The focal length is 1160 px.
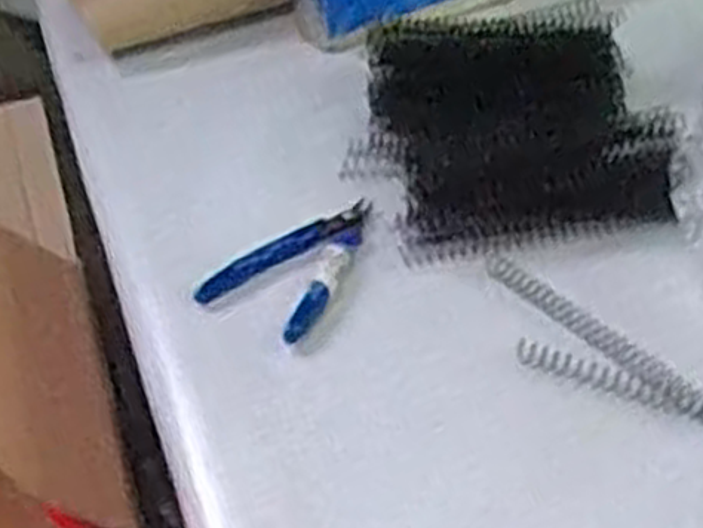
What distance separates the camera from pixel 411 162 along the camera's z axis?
2.295 ft

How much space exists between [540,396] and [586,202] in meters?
0.144

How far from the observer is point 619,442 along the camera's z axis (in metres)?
0.518

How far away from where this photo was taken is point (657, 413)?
0.528 m

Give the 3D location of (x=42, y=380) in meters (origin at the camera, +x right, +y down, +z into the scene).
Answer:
(-0.241, 0.092, 0.933)

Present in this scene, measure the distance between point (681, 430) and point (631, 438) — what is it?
0.023 metres

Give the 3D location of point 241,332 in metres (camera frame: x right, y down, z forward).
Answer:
(-0.057, 0.036, 0.614)

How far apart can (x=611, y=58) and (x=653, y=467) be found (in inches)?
13.17

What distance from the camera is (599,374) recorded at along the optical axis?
1.811 ft

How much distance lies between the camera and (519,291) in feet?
2.026

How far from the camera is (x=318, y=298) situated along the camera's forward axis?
621 mm

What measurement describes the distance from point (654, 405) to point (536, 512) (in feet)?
0.276

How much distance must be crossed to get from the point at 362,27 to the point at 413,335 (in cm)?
31.3

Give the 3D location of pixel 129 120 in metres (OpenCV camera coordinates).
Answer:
(-0.153, -0.100, 0.828)

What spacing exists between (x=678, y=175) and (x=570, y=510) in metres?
0.197

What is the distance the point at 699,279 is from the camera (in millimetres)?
580

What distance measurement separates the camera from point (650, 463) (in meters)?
0.502

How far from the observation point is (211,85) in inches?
33.22
